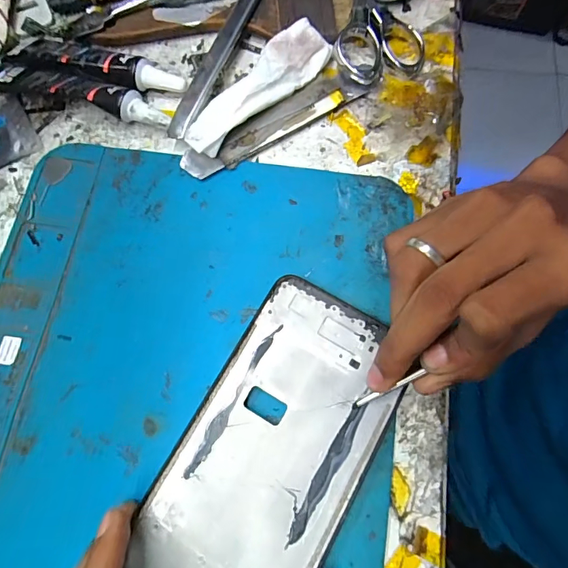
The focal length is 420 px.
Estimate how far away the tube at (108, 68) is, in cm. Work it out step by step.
Edges: (20, 48), (187, 84)
Actual size ≈ 9.4 cm
Size in the image = √((187 − 20)² + (84 − 48)²) = 171 px
Distance from the camera = focal length × actual size / size in the image = 420 × 9.4 / 171 = 23.1 cm
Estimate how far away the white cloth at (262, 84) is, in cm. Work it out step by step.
Edges: (319, 32), (197, 153)
Actual size ≈ 9.2 cm
Size in the image = √((319 − 197)² + (153 − 32)²) = 172 px
Distance from the camera = focal length × actual size / size in the image = 420 × 9.2 / 172 = 22.5 cm
